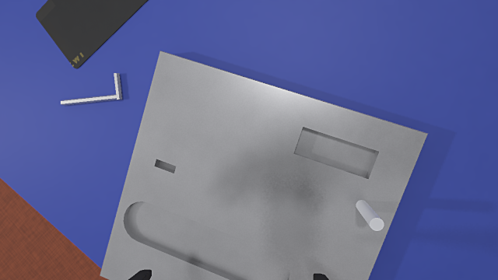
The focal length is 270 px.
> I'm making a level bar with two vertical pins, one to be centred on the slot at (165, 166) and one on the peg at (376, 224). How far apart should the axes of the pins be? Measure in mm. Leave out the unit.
131
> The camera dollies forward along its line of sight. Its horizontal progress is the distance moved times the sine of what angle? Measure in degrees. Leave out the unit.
10
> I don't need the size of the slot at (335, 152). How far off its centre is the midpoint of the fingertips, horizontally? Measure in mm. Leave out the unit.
74
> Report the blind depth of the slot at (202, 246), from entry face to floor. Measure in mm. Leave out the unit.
5
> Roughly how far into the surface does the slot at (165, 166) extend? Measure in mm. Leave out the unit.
6
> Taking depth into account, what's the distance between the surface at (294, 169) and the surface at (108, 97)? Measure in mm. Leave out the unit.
144
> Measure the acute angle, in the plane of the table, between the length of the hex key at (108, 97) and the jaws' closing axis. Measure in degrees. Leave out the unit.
5
